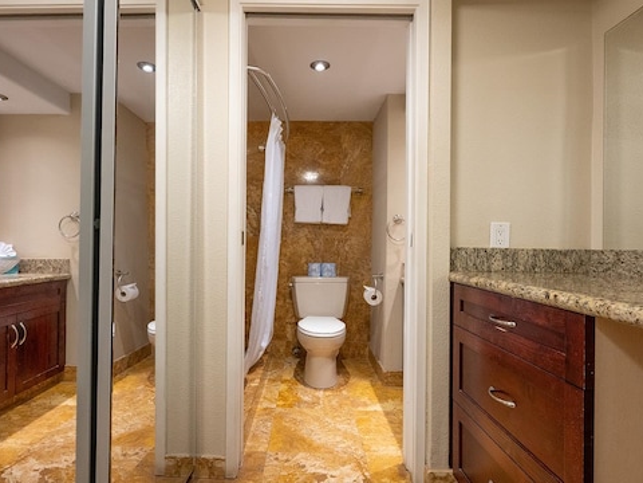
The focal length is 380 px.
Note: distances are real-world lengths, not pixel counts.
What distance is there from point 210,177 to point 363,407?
174cm

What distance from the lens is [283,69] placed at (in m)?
2.58

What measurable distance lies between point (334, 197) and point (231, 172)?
1977 mm

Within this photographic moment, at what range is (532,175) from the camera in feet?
5.67

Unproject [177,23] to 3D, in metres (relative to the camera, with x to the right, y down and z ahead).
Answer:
(-0.54, -0.82, 1.42)

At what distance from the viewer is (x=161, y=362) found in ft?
4.56

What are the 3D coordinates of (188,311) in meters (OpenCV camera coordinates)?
(-0.56, 0.29, 1.59)

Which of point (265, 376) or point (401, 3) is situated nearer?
point (401, 3)

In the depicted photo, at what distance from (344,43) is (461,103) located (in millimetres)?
918

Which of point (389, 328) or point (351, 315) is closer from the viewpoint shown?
point (389, 328)

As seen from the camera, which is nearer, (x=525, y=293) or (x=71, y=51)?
(x=71, y=51)

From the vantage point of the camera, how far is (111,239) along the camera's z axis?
95 centimetres

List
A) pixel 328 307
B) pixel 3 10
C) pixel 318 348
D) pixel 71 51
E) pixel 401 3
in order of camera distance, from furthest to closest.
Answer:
1. pixel 328 307
2. pixel 318 348
3. pixel 401 3
4. pixel 71 51
5. pixel 3 10

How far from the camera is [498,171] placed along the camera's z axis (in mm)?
1723

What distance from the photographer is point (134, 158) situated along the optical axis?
1133 mm

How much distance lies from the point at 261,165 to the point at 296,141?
0.40 meters

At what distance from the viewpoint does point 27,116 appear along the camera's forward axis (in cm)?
61

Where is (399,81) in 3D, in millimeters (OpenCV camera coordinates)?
(556, -1146, 2772)

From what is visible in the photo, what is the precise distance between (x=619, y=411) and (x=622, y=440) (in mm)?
61

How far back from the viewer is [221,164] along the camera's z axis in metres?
1.64

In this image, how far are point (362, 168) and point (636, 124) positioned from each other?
2252 millimetres

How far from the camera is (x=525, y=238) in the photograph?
1725 mm

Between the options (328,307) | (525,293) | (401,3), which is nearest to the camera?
(525,293)
